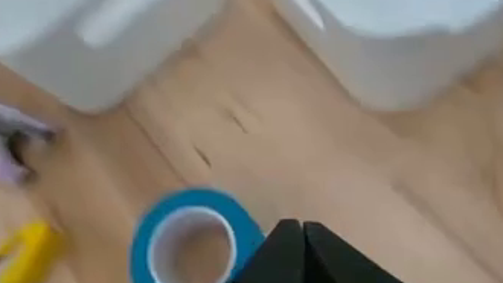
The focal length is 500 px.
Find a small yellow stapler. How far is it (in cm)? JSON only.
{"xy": [35, 242], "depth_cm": 25.9}
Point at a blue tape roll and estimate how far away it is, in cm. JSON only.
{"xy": [195, 209], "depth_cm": 23.9}
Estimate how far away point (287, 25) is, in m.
0.294
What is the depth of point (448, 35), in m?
0.199
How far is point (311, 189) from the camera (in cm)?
25.3
